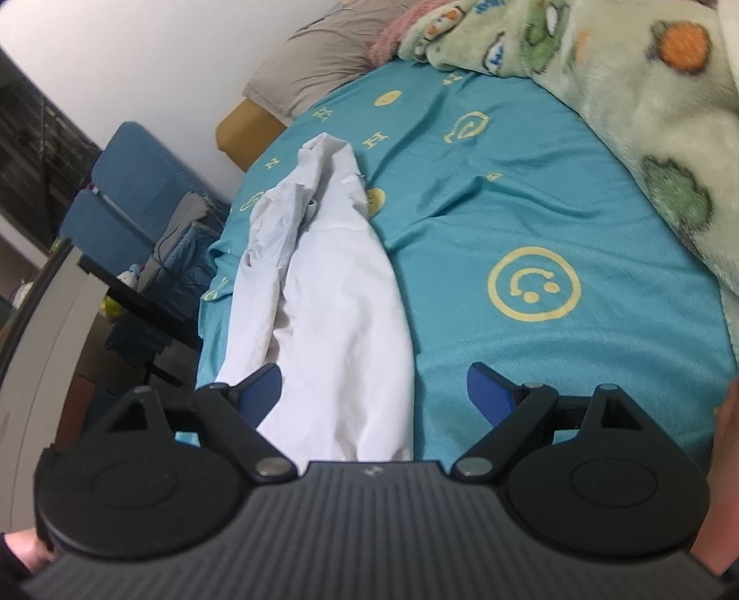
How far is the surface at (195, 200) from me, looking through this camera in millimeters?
Around 1208 mm
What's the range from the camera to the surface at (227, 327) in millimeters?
Around 524 mm
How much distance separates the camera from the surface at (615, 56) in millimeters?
Around 182 mm
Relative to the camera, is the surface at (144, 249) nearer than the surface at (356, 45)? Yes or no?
No
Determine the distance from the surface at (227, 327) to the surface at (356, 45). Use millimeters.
Around 916 mm
